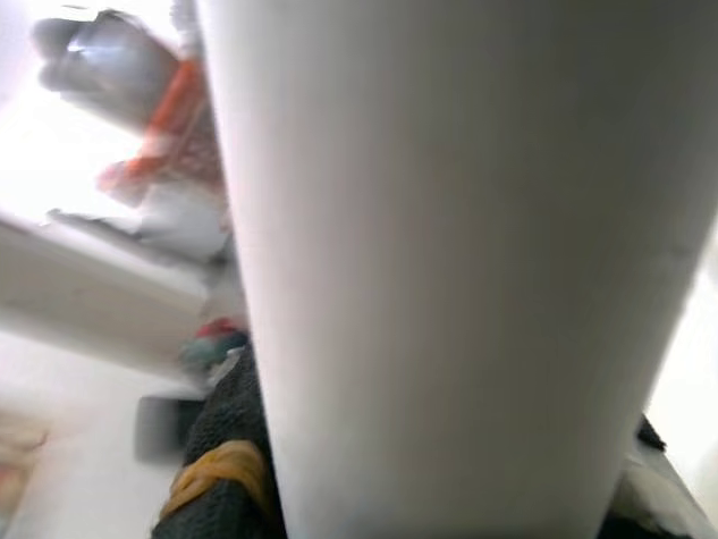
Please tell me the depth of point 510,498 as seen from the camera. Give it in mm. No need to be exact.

roughly 62 mm

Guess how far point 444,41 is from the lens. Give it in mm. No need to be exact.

roughly 44 mm

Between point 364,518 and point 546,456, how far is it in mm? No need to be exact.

roughly 27 mm

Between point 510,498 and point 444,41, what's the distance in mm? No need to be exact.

roughly 58 mm

